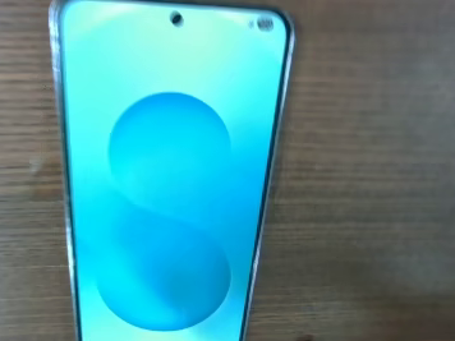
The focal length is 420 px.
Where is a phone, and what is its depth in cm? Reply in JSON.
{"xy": [171, 69], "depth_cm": 12.8}
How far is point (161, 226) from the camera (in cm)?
15.1
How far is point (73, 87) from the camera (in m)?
0.13
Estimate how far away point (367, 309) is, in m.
0.19
